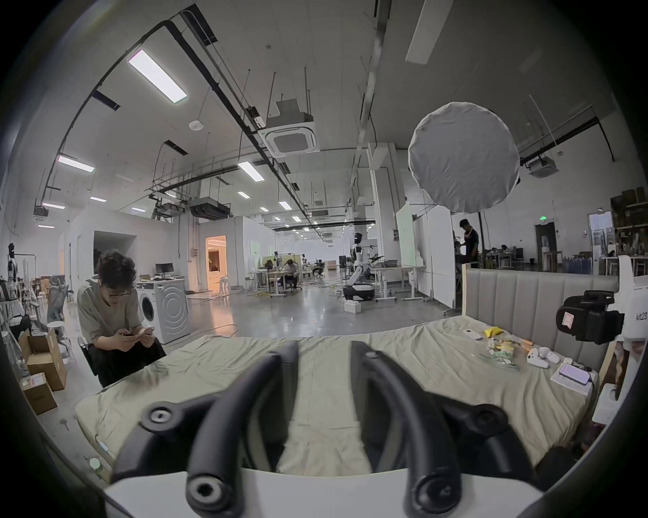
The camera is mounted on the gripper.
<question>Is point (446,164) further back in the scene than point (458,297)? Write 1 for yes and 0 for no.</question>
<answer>0</answer>
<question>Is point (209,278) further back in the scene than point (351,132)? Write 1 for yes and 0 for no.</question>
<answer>1</answer>
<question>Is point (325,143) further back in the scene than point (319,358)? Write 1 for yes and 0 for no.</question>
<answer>1</answer>
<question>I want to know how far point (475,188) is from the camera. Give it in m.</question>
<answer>1.04 m.</answer>
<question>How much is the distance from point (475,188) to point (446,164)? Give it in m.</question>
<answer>0.28 m.</answer>
